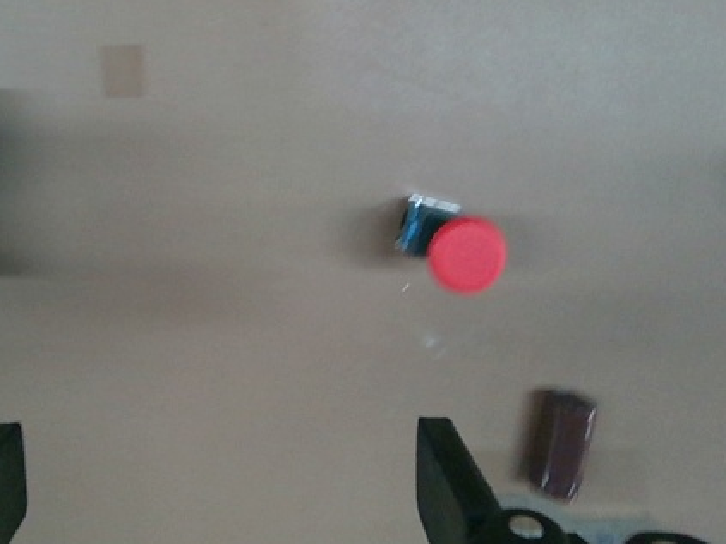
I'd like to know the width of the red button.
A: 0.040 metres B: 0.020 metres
A
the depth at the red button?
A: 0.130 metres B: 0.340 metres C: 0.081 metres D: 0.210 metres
B
